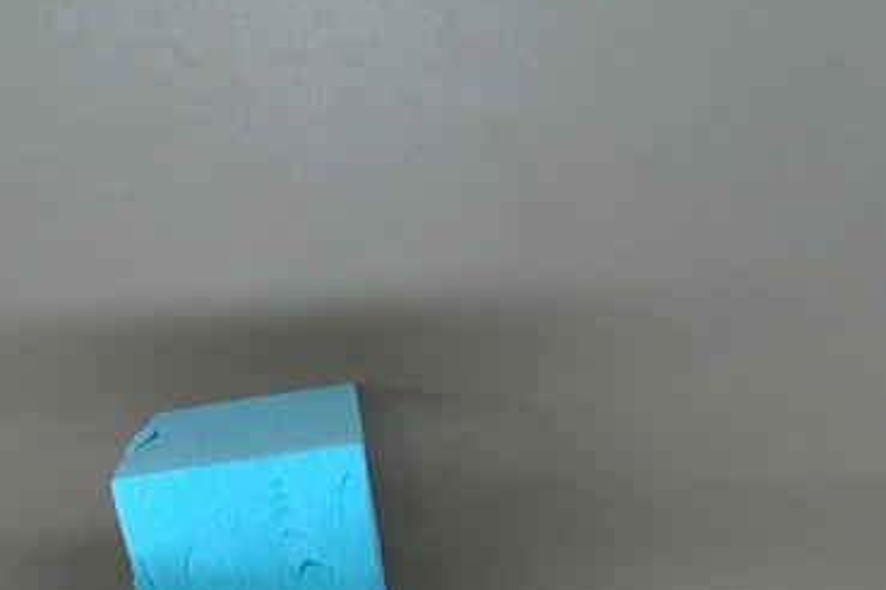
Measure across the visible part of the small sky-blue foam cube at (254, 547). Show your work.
True size: about 5.6 cm
Edge pixels: (134, 566), (376, 529)
Size in pixels = sqrt((376 - 134)^2 + (566 - 529)^2) = 245 px
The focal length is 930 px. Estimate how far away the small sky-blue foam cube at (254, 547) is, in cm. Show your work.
Distance from the camera = focal length * true size / size in pixels = 930 * 5.6 / 245 = 21.3 cm
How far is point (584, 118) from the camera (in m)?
0.26
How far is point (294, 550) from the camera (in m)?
0.21
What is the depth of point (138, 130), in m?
0.26
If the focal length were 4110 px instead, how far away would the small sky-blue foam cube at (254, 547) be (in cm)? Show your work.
Distance from the camera = focal length * true size / size in pixels = 4110 * 5.6 / 245 = 93.9 cm
